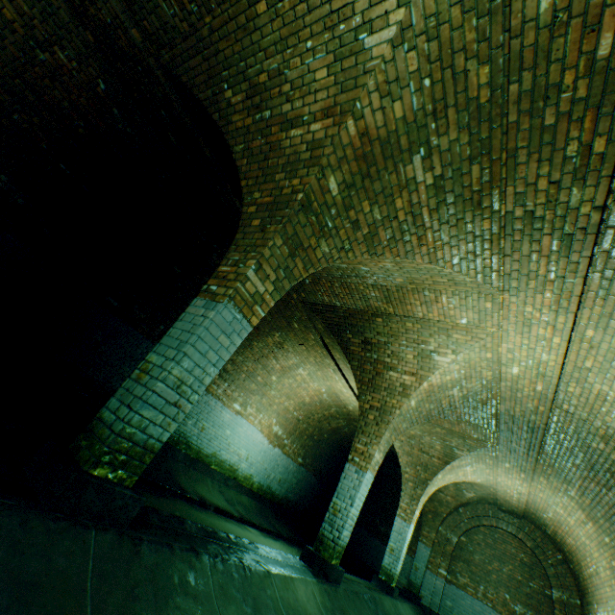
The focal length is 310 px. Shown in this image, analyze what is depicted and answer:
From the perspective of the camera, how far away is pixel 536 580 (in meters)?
11.0

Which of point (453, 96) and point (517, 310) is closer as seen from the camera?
point (453, 96)

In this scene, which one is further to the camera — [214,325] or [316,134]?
[316,134]

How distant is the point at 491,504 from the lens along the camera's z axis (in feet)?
40.9

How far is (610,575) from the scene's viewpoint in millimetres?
7234

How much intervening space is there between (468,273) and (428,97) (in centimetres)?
234

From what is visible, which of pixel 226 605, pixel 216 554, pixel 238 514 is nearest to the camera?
pixel 226 605

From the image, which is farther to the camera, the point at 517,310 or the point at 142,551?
the point at 517,310

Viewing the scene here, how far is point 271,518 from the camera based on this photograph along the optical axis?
11.1m

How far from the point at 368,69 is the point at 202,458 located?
9833mm

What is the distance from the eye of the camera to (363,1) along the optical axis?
8.63 ft

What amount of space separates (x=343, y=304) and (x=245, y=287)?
3903mm

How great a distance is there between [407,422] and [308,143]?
6.02m

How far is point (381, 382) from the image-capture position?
671cm

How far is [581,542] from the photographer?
8.48 metres

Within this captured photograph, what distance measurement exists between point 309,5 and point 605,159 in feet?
9.87

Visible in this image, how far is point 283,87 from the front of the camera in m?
3.35

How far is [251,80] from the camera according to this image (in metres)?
3.58

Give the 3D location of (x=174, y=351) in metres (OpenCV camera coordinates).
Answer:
(-1.15, 0.38, 2.66)

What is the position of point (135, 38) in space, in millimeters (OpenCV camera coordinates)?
(-2260, -3538, 4051)

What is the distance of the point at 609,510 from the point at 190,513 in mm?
8604

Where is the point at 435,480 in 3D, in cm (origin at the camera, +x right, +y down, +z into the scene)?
(409, 553, 980)

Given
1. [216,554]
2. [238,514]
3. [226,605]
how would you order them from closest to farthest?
[226,605], [216,554], [238,514]
